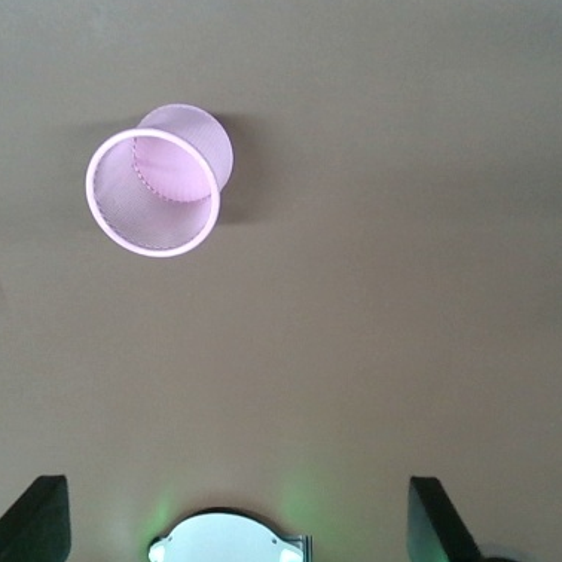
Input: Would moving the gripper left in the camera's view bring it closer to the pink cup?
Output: Yes
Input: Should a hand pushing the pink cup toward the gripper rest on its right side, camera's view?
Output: No
